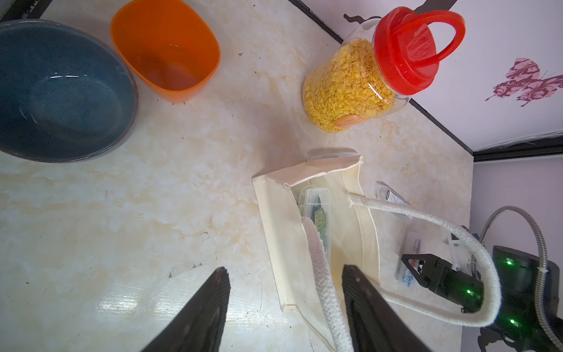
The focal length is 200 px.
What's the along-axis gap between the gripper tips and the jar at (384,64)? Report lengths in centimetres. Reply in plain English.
The along-axis distance from the fingertips to the jar at (384,64) works out to 22.7 cm.
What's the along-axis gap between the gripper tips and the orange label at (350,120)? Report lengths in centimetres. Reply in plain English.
The along-axis distance from the fingertips to the orange label at (350,120) works out to 29.5 cm.
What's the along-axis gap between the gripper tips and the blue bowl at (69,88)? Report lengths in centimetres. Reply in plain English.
The along-axis distance from the fingertips to the blue bowl at (69,88) works out to 20.7 cm.
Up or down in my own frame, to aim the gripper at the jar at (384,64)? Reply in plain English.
In gripper coordinates, the vertical direction toward the jar at (384,64) is up.
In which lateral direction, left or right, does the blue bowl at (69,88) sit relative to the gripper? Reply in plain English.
With respect to the fingers, the blue bowl at (69,88) is located on the left.
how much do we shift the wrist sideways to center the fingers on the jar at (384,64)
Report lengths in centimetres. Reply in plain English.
The lateral shift required before the jaws line up with the jar at (384,64) is 13.3 cm right.
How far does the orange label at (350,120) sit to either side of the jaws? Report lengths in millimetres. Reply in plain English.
The left-right offset of the orange label at (350,120) with respect to the end effector is 123 mm right.
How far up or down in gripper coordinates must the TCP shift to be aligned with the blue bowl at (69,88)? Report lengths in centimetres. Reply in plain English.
The up/down offset of the blue bowl at (69,88) from the tool axis, in the gripper frame, is 6.0 cm up.
